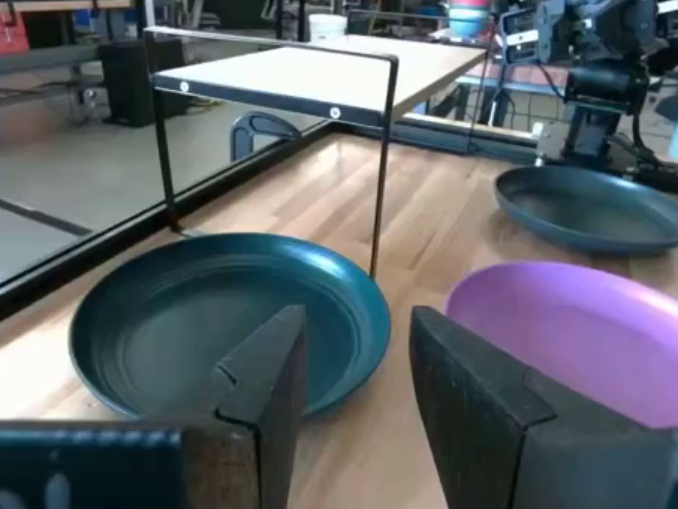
Taken left-right from the claw, the black plate @ (169, 313) is located 118 mm to the left.
You point straight at the purple plate @ (602, 331) after moving 198 mm to the right and 128 mm down.
The axial distance from the jaws to the purple plate @ (602, 331) is 218 mm.
Along where the gripper points, the separation between its tips and the black plate @ (169, 313) is 210 mm.
